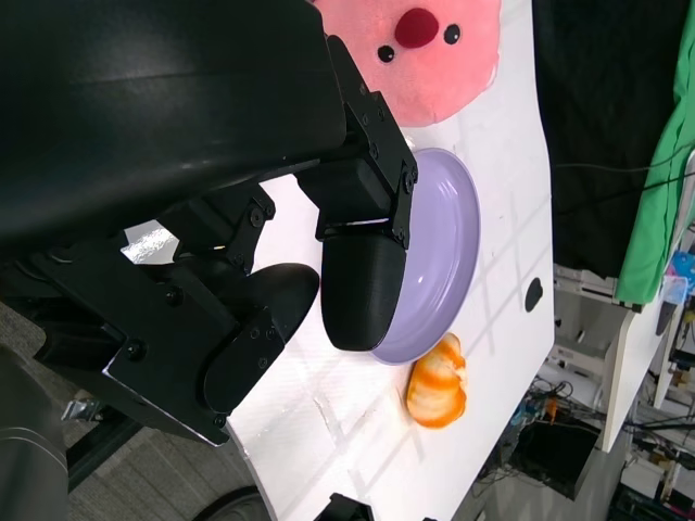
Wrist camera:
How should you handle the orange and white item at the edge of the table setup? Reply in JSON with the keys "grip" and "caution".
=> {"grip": "close the fingers gently around its sides", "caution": "avoid squeezing hard, as it may deform, and don't bump the dish beside it"}
From where this photo was taken, how far away is point [465, 236] in mm?
=> About 467 mm.
Depth-wise, point [567, 490] or the doll seen at [433, 49]: which comes first?
=> The doll seen at [433, 49] is the nearer one.
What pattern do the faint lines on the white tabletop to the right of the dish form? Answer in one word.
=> Grid
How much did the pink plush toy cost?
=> I can't tell what the plush toy cost from a photo.
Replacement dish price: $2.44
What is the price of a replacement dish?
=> A replacement dish is priced at $2.44.
I need the actual distance from the doll seen at [433, 49] to point [380, 479], not the on-screen one. Report lengths in mm.
=> I'd say 432 mm.
